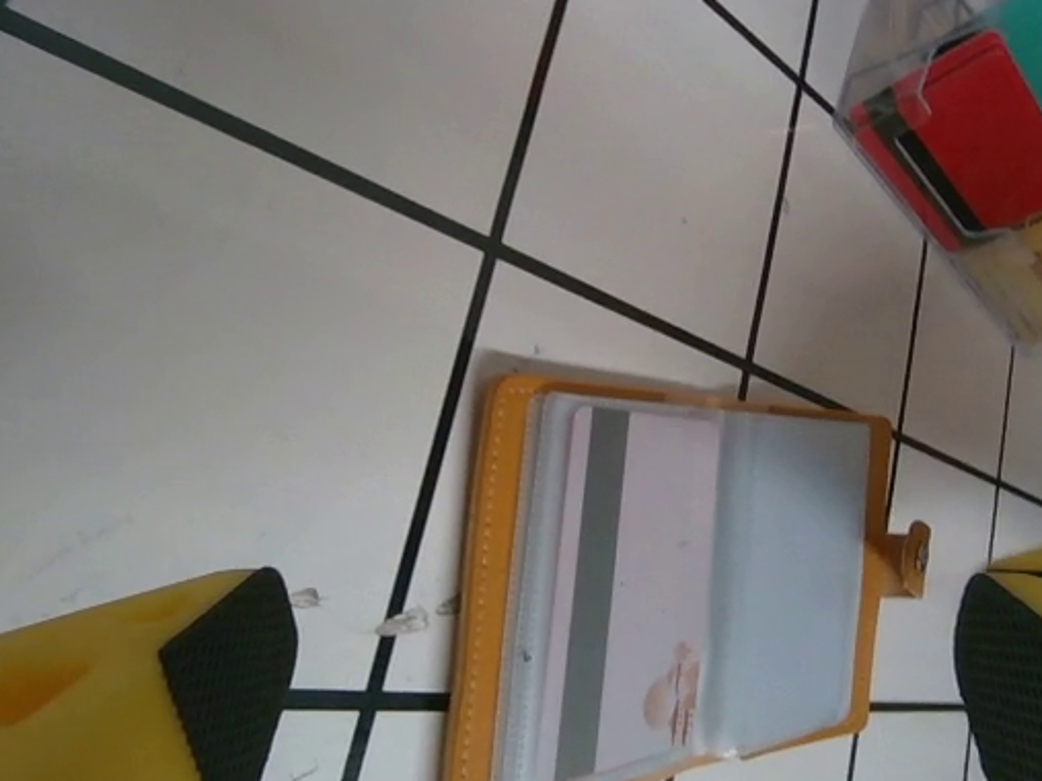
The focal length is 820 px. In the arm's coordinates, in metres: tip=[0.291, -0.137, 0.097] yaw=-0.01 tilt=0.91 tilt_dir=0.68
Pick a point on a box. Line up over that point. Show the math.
Box: at (1028, 126)
Going straight down, the gripper lands at: (301, 511)
Offset right in the picture ≈ 0.235 m
Offset up in the picture ≈ 0.114 m
Picture right, in the arm's axes = (cos(yaw), sin(yaw)) = (cos(-0.01), sin(-0.01)) = (1.000, -0.010)
Picture up, in the arm's axes = (-sin(yaw), cos(yaw)) = (0.010, 1.000)
Move = offset right × picture right + offset up × picture up = 0.235 × (1.000, -0.010) + 0.114 × (0.010, 1.000) = (0.236, 0.112) m
Target = tip + move = (0.291, -0.137) + (0.236, 0.112) = (0.527, -0.025) m
Distance to move = √(0.236² + 0.112²) = 0.261 m
Already lined up (within 0.02 m)? 0.261 ≥ 0.02, so no
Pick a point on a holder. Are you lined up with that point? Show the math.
Holder: at (484, 578)
Going straight down, the gripper lands at: (301, 511)
Offset right in the picture ≈ 0.038 m
Offset up in the picture ≈ -0.018 m
Picture right, in the arm's axes = (cos(yaw), sin(yaw)) = (cos(-0.01), sin(-0.01)) = (1.000, -0.010)
Picture up, in the arm's axes = (-sin(yaw), cos(yaw)) = (0.010, 1.000)
Move = offset right × picture right + offset up × picture up = 0.038 × (1.000, -0.010) + (-0.018) × (0.010, 1.000) = (0.038, -0.018) m
Target = tip + move = (0.291, -0.137) + (0.038, -0.018) = (0.329, -0.155) m
Distance to move = √(0.038² + (-0.018)²) = 0.042 m
Lined up (within 0.02 m)? 0.042 ≥ 0.02, so no
